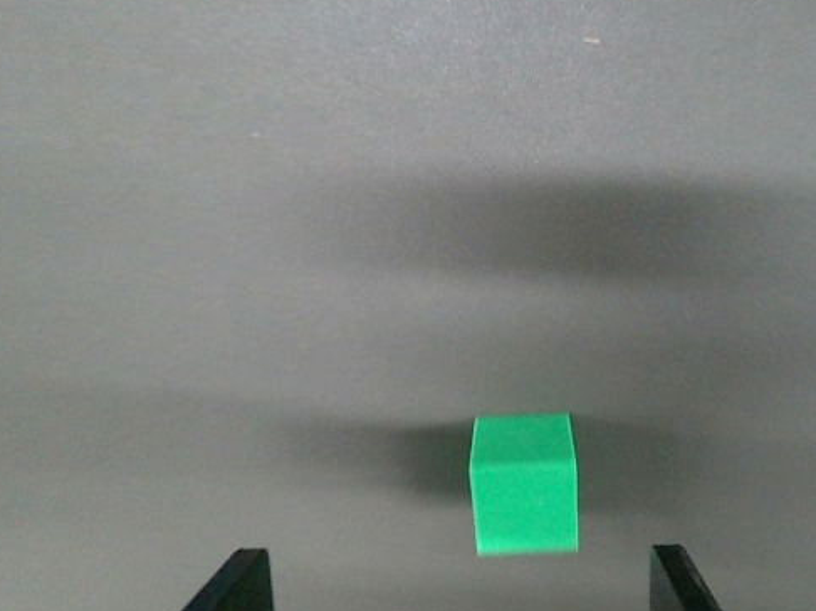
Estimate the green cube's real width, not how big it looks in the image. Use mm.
35 millimetres
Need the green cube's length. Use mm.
49 millimetres
